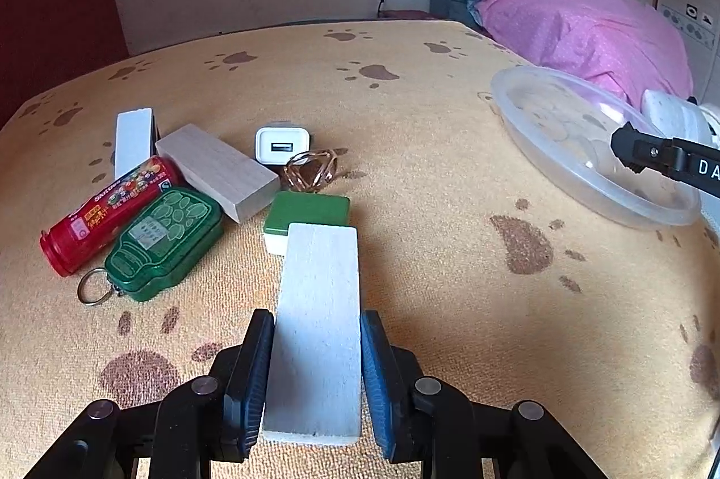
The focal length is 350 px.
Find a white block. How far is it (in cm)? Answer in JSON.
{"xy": [134, 136], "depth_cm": 21.2}
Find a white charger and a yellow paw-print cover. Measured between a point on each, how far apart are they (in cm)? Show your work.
White charger: pixel (281, 144), depth: about 19.0 cm
Yellow paw-print cover: pixel (426, 116), depth: about 26.6 cm
Offset across the image: about 11.9 cm
Depth offset = 26.6 - 19.0 = 7.6 cm
Total distance = sqrt(offset across the image^2 + depth offset^2) = sqrt(11.9^2 + 7.6^2) = 14.1 cm
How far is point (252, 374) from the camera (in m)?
0.09
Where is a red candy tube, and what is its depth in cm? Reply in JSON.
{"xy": [108, 212], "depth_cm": 16.6}
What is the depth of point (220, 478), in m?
0.10
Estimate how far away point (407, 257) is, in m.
0.17
